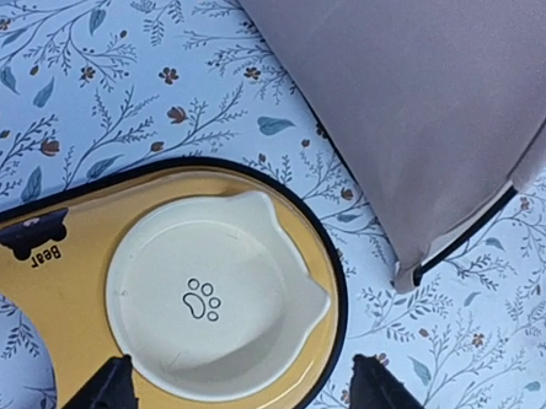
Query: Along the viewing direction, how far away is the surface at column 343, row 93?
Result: Approx. 30.8 cm
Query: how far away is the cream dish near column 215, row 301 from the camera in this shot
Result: Approx. 27.1 cm
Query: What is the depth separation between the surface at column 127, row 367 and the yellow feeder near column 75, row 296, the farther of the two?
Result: Approx. 13.1 cm
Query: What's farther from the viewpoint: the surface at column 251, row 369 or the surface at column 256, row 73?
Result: The surface at column 256, row 73
